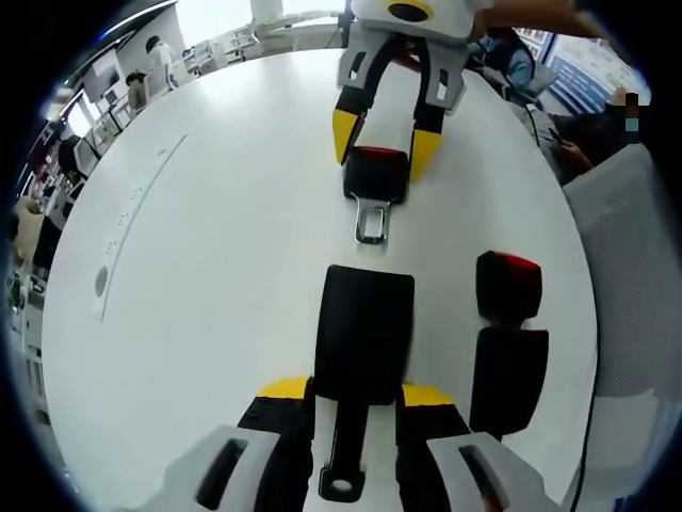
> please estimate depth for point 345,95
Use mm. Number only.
140
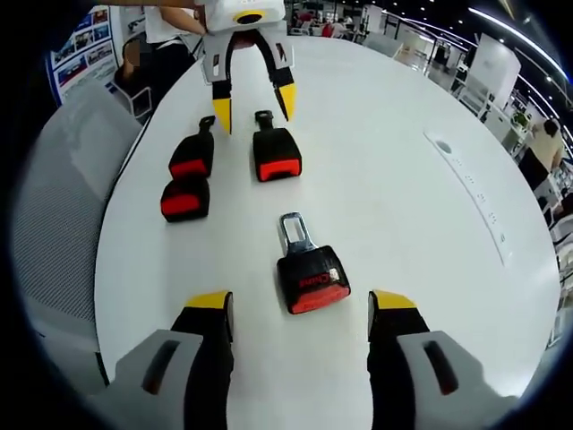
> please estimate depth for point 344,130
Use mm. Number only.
276
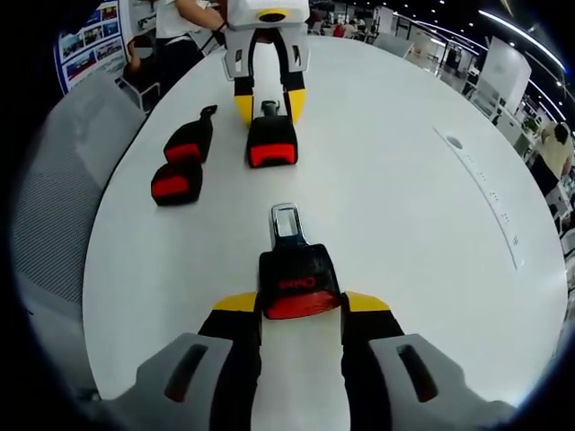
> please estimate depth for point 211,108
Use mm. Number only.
273
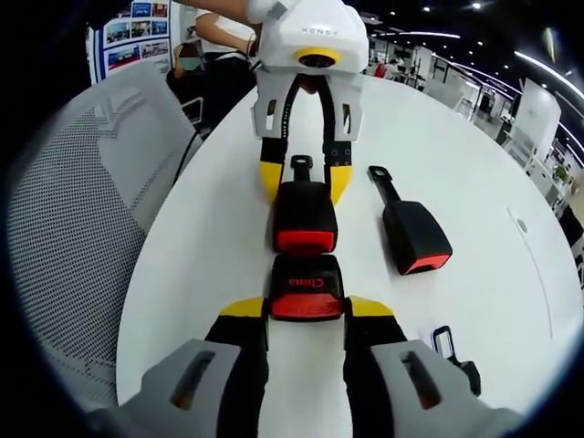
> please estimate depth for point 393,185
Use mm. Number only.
231
